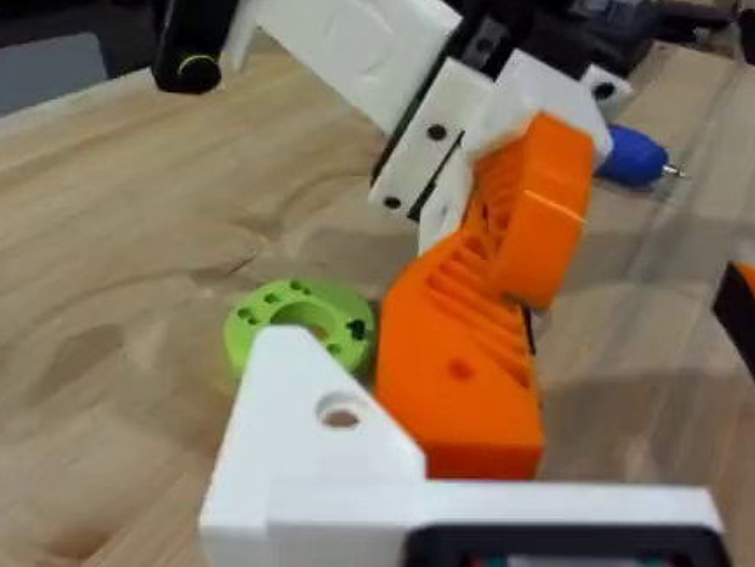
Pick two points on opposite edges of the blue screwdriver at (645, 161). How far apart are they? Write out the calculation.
Real span ≈ 4.3 cm
Edges: (636, 188), (653, 140)
Apparent span = √((653 - 636)² + (188 - 140)²) = 51 px
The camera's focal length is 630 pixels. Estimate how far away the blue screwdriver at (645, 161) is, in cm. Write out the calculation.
Depth = focal length · real span / apparent span = 630 · 4.3 / 51 = 53.1 cm
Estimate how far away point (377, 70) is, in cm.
26.0
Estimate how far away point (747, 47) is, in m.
1.615
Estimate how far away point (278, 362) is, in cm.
12.2
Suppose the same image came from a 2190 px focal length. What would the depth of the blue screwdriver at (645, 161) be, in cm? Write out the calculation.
Depth = focal length · real span / apparent span = 2190 · 4.3 / 51 = 184.6 cm
